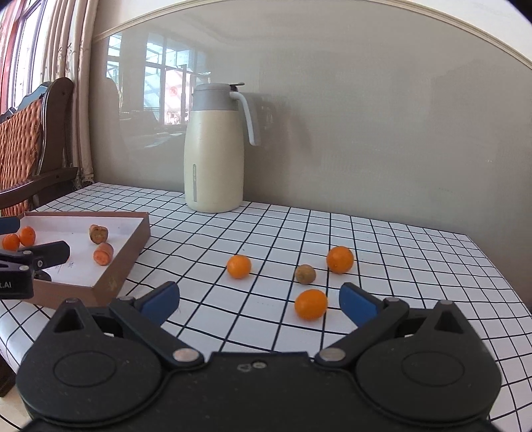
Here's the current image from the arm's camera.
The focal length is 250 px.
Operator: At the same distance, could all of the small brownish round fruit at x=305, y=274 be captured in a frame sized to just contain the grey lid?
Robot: Yes.
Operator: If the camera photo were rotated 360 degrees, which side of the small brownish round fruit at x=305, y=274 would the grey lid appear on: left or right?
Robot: Left.
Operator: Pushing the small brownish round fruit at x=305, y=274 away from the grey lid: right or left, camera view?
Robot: Right.
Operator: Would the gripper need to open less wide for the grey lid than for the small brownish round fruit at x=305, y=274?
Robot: No.
